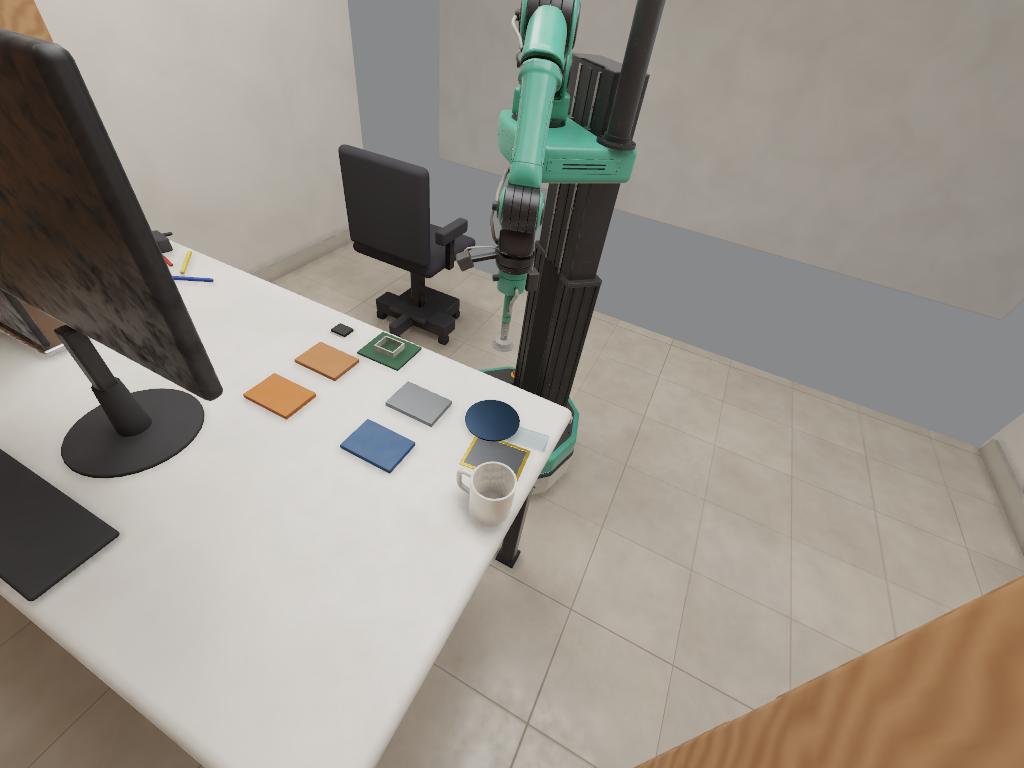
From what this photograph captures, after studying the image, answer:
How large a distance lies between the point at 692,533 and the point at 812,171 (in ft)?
10.63

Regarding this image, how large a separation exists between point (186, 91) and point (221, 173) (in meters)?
0.36

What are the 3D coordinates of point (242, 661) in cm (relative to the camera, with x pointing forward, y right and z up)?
(64.7, -39.4, -40.6)

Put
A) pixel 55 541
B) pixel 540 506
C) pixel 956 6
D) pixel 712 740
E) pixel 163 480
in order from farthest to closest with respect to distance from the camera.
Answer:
pixel 956 6, pixel 540 506, pixel 163 480, pixel 55 541, pixel 712 740

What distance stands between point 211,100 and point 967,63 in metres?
4.39

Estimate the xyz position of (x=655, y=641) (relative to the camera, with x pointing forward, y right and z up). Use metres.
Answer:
(1.447, 0.469, -0.842)

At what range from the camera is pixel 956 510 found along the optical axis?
199.8 centimetres

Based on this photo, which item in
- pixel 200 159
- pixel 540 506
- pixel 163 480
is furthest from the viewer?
pixel 200 159

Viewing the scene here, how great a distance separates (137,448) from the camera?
0.87 metres

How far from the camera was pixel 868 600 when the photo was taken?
1635mm

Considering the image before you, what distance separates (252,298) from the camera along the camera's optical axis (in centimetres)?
129.8

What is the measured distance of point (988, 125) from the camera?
2.90 meters

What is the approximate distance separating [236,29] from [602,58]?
1.96 metres

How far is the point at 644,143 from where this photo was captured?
3.84 m

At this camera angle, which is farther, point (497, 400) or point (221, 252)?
point (221, 252)

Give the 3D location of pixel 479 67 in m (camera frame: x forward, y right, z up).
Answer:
(4.082, -0.300, 2.920)

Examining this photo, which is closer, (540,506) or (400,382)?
(400,382)

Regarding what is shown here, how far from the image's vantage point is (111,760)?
109.9 centimetres

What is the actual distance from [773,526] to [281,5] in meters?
3.32

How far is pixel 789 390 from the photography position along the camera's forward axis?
8.220 ft

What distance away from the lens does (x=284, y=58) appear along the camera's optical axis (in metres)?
2.29

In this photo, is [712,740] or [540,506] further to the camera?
[540,506]

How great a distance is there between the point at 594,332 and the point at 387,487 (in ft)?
6.70
